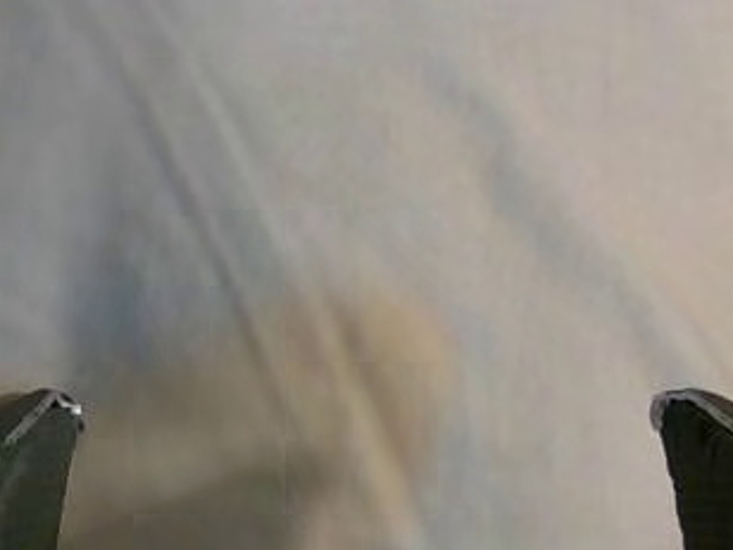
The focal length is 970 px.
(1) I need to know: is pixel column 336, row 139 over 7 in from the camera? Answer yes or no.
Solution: no
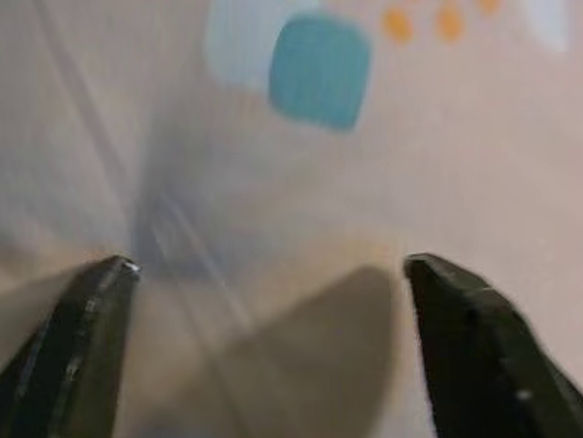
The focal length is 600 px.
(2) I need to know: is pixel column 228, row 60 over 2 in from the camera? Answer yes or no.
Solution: yes
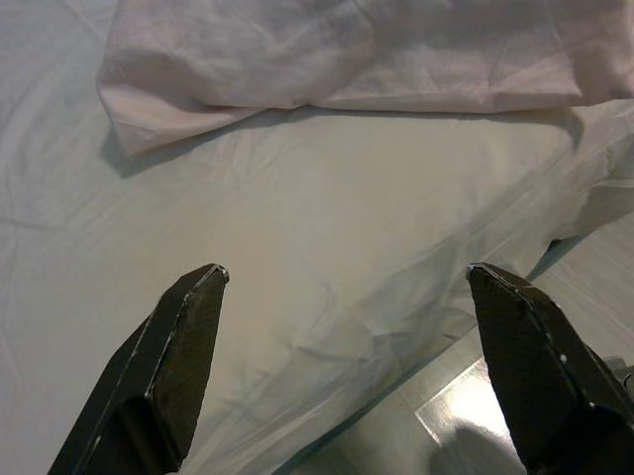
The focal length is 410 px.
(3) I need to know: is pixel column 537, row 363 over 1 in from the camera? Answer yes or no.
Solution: yes
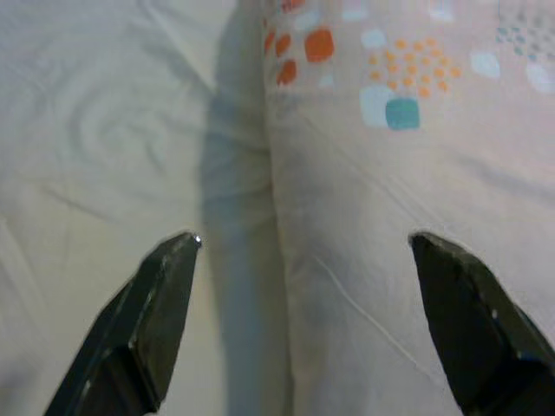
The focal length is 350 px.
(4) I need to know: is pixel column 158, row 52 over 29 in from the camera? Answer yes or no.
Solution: no
